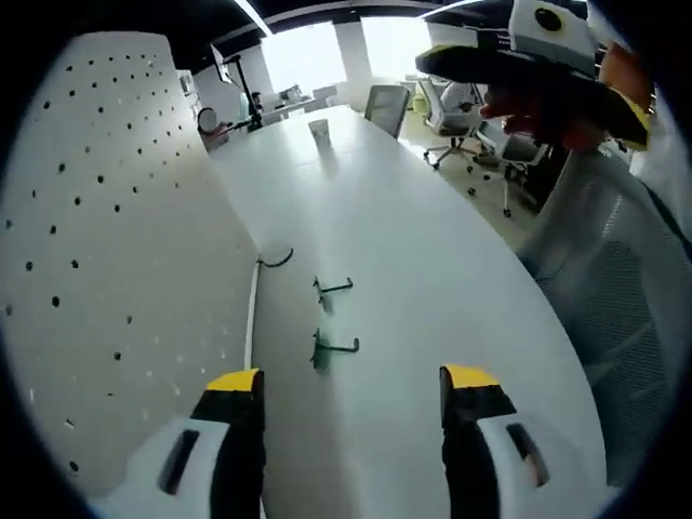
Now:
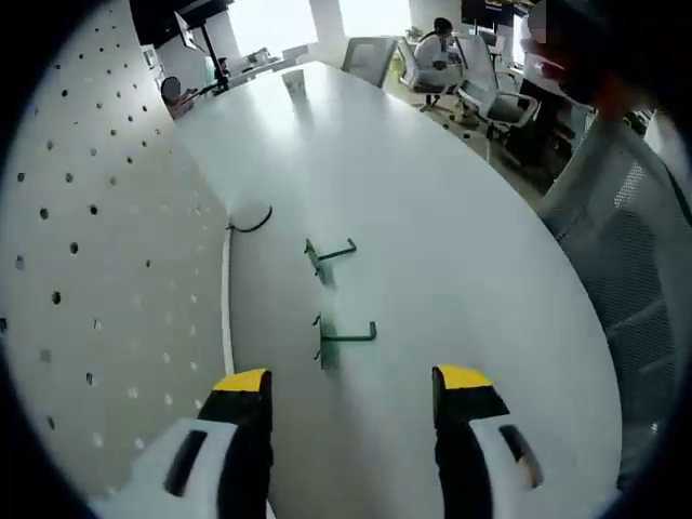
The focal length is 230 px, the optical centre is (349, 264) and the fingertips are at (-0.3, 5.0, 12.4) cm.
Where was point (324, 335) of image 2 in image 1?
[319, 344]
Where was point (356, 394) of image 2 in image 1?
[339, 396]
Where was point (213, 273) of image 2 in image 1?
[242, 299]
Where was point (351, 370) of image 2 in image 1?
[337, 375]
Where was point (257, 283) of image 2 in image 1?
[277, 310]
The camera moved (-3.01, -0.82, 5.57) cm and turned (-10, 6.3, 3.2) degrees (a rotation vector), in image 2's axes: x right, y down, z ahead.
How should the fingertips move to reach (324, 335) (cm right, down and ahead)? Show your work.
Match in image 1: (319, 344)
Lens distortion: too large to triangulate
Depth ≈ 17.0 cm
Right of the camera ≈ -1.9 cm
Down from the camera ≈ 5.5 cm
From the fingertips = (right, down, depth) − fingertips = (-1.9, 5.5, 17.0) − (-0.3, 5.0, 12.4) = (-1.6, 0.5, 4.6) cm
Would the fingertips close on that exact spot? no
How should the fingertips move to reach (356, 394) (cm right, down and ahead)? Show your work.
Match in image 1: (339, 396)
Lens distortion: significant, but it mostly cancels in the depth
Corrected for the turn = (339, 396) rotated by (10, -6.3, -3.2) degrees = (321, 349)
Shift in y = 349 − 394 = -45 px
Pixels from centre = 349 − 264 = 85 px
Depth = (focal length × move down − pixels from centre × move ahead) / shift = (230 × (-0.82) − 85 × 5.57) / (-45) = (-188.6 − 473.45) / (-45) = -662.05 / (-45) = 14.7 cm
Right of the camera ≈ 0.5 cm
Down from the camera ≈ 9.4 cm
From the fingertips = (right, down, depth) − fingertips = (0.5, 9.4, 14.7) − (-0.3, 5.0, 12.4) = (0.8, 4.4, 2.3) cm
Would the fingertips close on that exact spot? no
